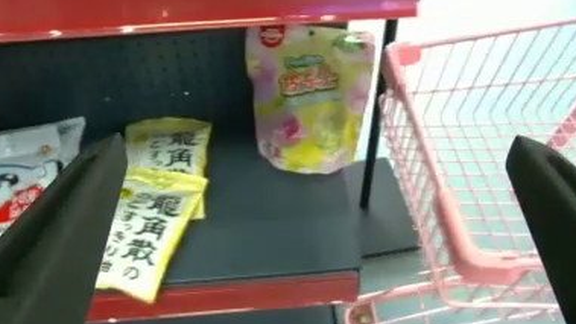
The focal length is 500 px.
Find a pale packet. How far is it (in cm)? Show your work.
Position in the image: (310, 93)
Edge pixels: (253, 99), (368, 99)
Span in the image = 368 - 253 = 115 px
Real span ≈ 15.8 cm
Distance from the camera = focal length * real span / span in the image = 500 * 15.8 / 115 = 68.7 cm
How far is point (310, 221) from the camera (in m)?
0.674
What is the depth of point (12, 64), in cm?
72.1
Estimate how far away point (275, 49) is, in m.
0.650
